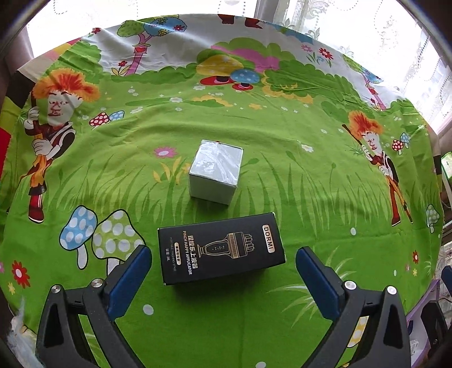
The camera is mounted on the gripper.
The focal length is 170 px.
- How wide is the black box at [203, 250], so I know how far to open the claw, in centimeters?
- About 3.7 cm.
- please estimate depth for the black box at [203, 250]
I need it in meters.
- About 0.107 m.
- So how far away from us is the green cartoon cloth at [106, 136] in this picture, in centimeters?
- About 18.9 cm.
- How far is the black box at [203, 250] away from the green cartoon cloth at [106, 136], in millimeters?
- About 205 mm.
